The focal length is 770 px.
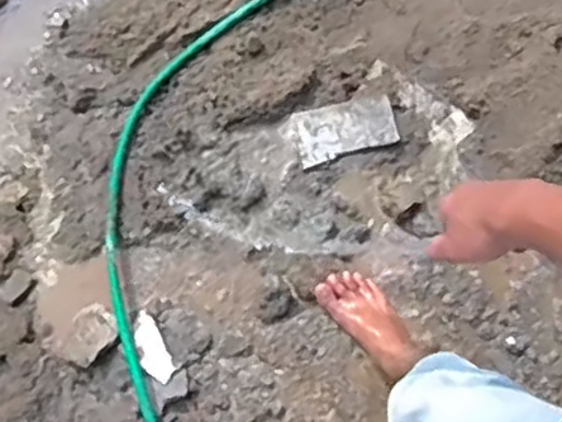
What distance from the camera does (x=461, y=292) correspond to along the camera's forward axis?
4.643 feet

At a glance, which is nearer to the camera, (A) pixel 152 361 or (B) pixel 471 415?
(B) pixel 471 415

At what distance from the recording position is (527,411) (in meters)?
0.80

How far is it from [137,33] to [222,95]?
23.5 centimetres

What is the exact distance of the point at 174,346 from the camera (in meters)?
1.42

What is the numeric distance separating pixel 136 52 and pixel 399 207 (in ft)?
1.99

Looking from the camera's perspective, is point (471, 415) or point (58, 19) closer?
point (471, 415)

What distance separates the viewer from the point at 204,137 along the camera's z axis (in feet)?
4.80

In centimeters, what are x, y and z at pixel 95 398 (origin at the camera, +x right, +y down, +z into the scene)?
(-33.5, 33.4, 141.7)

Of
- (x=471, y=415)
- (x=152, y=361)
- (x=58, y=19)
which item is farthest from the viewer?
(x=58, y=19)

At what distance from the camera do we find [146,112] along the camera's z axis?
1.50 m

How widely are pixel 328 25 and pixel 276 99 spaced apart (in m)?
0.21

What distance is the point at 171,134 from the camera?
146.6 cm

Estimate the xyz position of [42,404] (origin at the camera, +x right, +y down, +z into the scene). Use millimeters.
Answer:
(-425, 340, 1395)

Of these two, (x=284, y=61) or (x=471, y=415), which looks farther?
(x=284, y=61)

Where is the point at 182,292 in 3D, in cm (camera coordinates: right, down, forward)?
(-18.4, 14.8, 144.7)

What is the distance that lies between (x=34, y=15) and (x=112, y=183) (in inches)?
16.58

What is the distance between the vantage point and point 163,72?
4.945 ft

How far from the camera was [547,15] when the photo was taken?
4.835ft

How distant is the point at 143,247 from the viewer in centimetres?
145.6

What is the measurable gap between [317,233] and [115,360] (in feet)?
1.43

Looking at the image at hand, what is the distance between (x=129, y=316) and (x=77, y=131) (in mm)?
383

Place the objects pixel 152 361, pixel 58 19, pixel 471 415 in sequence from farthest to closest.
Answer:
pixel 58 19, pixel 152 361, pixel 471 415
